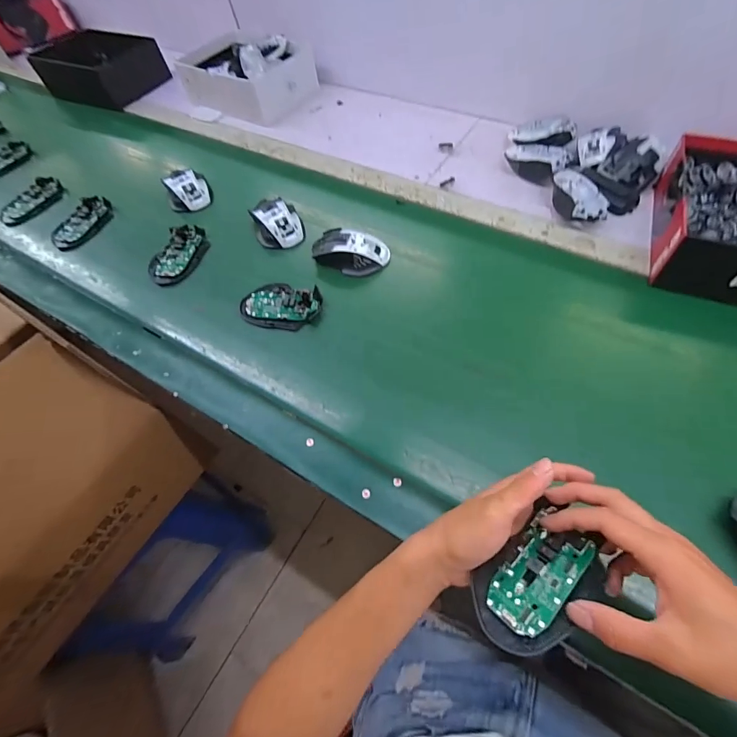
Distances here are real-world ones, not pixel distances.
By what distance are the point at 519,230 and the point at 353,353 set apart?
32.0 centimetres

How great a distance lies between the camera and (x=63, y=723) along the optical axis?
0.773 meters

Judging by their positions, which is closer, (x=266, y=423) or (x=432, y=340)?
(x=266, y=423)

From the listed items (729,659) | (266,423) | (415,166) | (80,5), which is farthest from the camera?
(80,5)

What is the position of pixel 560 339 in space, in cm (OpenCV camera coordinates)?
(30.0, -4.9, 56.9)

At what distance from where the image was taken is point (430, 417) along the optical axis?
625mm

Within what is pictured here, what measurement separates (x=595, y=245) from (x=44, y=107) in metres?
1.278

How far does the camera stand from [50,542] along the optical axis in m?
0.617

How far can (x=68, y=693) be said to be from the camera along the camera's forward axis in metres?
0.792

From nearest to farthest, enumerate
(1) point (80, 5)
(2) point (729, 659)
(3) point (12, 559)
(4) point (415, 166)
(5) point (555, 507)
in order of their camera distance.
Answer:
(2) point (729, 659) → (5) point (555, 507) → (3) point (12, 559) → (4) point (415, 166) → (1) point (80, 5)

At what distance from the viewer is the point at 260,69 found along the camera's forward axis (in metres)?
0.749

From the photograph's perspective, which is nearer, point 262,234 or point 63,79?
point 262,234

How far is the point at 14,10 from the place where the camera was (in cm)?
108.8

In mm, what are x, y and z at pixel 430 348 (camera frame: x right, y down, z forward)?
(104, -37, 620)

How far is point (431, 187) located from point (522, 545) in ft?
1.852

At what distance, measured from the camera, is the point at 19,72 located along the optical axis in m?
1.084

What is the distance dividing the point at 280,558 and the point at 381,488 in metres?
0.798

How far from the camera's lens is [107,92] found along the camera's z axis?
0.897 meters

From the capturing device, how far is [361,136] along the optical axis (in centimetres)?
73.8

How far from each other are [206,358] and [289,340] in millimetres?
109

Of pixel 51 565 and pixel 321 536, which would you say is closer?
pixel 51 565

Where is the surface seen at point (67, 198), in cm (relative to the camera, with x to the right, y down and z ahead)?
(-56.6, -33.0, 76.1)

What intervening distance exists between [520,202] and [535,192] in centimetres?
3.2
